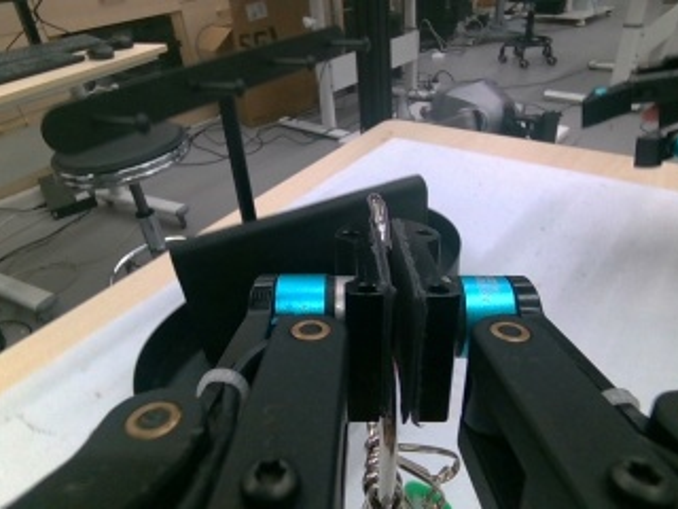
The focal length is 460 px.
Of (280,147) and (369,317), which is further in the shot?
(280,147)

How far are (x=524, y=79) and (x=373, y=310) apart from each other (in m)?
3.256

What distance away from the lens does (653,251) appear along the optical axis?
39.9 centimetres

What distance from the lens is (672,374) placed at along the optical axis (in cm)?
29.5

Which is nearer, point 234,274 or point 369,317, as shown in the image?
point 369,317

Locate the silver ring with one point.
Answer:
(376, 223)

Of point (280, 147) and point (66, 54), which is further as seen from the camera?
point (280, 147)

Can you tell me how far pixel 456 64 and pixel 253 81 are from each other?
3.416m

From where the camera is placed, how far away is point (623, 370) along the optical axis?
302mm

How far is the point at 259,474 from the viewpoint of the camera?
0.153 feet

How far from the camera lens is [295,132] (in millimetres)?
2515

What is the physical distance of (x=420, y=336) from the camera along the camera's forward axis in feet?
0.261

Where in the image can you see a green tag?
(418, 495)

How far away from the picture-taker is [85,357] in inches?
14.08

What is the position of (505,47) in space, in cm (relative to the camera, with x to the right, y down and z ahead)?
(123.5, -153.4, 338.4)

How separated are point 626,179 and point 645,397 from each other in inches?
12.94

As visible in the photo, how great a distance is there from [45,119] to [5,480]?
221mm

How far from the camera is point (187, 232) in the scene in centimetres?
174.9

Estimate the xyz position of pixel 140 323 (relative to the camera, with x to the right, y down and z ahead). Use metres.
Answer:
(-0.166, 0.058, 0.386)
